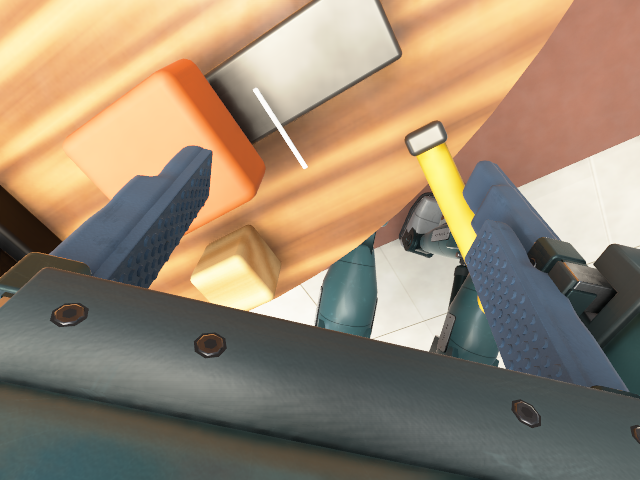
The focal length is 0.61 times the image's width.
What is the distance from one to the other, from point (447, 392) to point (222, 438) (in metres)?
0.035

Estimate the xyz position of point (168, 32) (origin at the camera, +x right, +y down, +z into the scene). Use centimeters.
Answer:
(-11.6, -15.9, 30.3)

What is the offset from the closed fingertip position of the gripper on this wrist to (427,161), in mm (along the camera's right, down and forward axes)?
(58, -37, 99)

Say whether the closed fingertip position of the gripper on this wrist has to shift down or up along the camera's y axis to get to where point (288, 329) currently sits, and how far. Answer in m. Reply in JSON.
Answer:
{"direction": "down", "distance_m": 0.027}

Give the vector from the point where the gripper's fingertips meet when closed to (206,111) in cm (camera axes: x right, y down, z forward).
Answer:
(-7.7, -6.3, 8.1)

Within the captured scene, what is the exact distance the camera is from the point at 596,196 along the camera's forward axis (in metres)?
1.199

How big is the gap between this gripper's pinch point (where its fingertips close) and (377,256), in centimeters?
123.3

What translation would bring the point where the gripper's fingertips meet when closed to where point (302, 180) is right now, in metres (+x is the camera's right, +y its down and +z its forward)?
(-0.026, -0.042, 0.214)

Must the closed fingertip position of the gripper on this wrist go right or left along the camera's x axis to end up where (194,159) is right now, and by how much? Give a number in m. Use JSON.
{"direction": "left", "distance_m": 0.052}

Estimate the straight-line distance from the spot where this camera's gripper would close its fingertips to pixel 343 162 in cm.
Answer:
21.0

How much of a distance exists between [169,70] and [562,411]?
0.230 metres

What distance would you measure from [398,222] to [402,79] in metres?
0.987

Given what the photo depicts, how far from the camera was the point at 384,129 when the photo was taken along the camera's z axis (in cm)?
33.5

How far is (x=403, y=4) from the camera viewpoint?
284mm

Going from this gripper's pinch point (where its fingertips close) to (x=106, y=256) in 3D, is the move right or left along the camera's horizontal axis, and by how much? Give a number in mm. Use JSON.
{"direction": "left", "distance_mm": 57}

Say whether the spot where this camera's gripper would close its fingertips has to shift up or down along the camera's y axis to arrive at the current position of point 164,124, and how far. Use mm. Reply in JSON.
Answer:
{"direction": "up", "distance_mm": 53}

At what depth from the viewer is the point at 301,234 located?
1.310 ft

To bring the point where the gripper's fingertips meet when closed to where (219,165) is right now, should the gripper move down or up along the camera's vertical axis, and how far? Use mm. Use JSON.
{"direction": "up", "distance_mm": 32}

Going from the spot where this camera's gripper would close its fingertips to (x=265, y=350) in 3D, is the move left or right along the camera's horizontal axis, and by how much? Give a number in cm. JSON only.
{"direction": "left", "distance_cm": 1.8}

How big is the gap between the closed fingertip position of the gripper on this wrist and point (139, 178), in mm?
73
